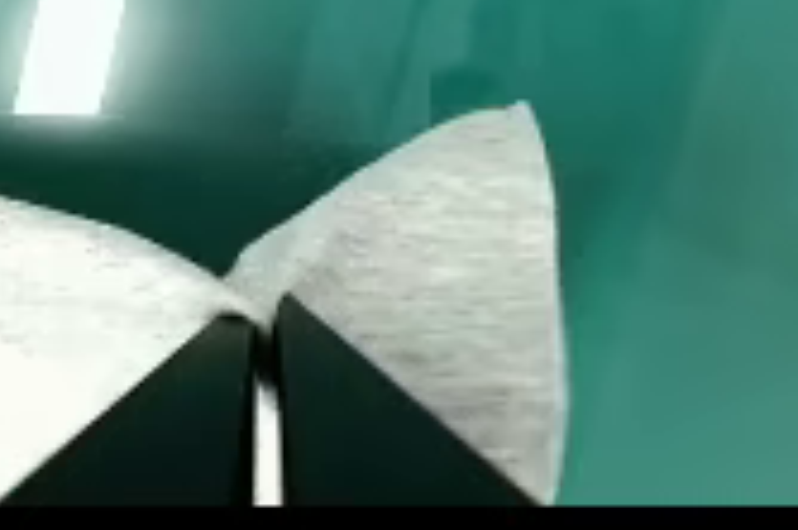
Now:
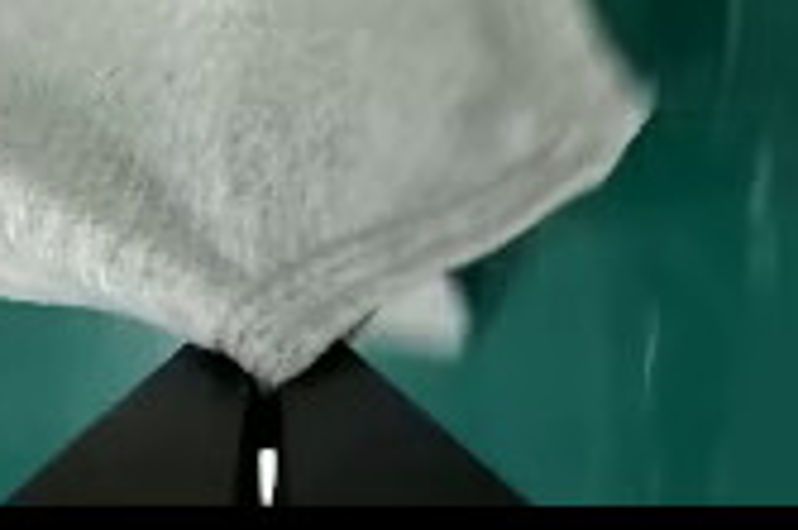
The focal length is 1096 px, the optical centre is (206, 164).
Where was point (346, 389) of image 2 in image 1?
on the gripper
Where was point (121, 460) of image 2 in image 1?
on the gripper
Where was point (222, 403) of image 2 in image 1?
on the gripper
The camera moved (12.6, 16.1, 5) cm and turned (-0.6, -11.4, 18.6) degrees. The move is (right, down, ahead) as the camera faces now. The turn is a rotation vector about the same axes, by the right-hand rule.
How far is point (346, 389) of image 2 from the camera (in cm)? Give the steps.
Match in image 1: it moves with the camera, so can't triangulate
Depth by eye ≈ 13.2 cm
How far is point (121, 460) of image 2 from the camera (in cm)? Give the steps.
Match in image 1: it moves with the camera, so can't triangulate
Depth by eye ≈ 11.2 cm
